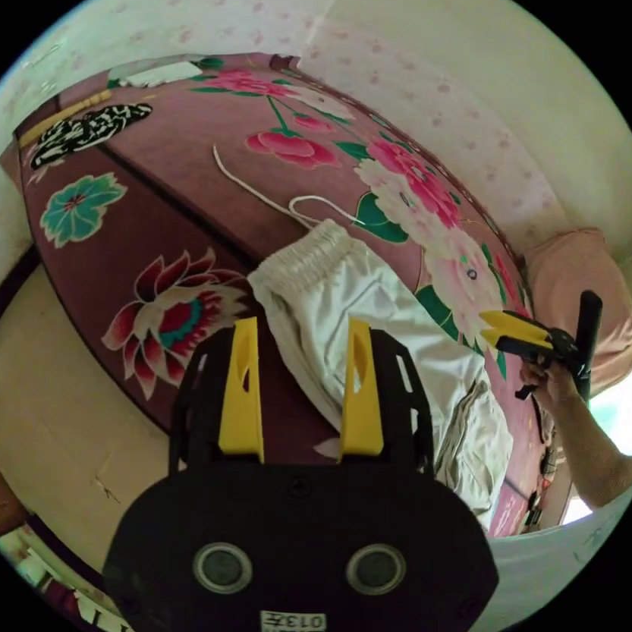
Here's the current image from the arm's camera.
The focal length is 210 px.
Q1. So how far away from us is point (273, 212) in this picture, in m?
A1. About 0.322 m

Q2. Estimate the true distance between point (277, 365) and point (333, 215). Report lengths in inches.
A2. About 11.5 in

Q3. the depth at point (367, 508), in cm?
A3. About 4.0 cm

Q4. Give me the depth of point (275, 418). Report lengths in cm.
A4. About 21.6 cm

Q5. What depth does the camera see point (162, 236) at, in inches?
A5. About 9.1 in

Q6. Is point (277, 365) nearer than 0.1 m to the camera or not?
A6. No

